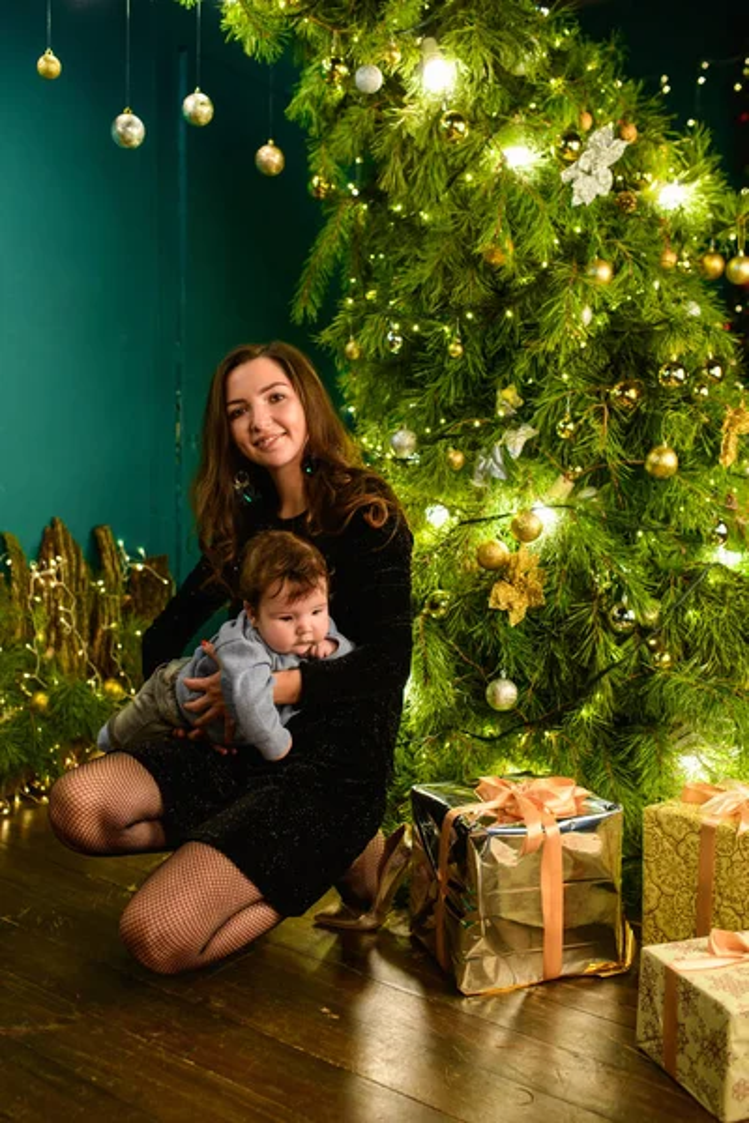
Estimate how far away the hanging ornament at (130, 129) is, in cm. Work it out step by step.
Edges: (127, 108), (128, 150)
Actual span ≈ 9.8 cm
Span in the image = sqrt((128 - 127)^2 + (150 - 108)^2) = 42 px
Focal length ≈ 1140 px
Depth = focal length * actual span / span in the image = 1140 * 9.8 / 42 = 266.0 cm
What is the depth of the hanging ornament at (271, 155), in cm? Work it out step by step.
Edges: (270, 139), (270, 177)
Actual span ≈ 9.3 cm
Span in the image = 177 - 139 = 38 px
Depth = focal length * actual span / span in the image = 1140 * 9.3 / 38 = 279.0 cm
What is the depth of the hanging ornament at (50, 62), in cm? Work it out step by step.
Edges: (48, 48), (48, 80)
Actual span ≈ 7.5 cm
Span in the image = 80 - 48 = 32 px
Depth = focal length * actual span / span in the image = 1140 * 7.5 / 32 = 267.2 cm
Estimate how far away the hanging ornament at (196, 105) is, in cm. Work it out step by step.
Edges: (197, 88), (197, 127)
Actual span ≈ 9.1 cm
Span in the image = 127 - 88 = 39 px
Depth = focal length * actual span / span in the image = 1140 * 9.1 / 39 = 266.0 cm
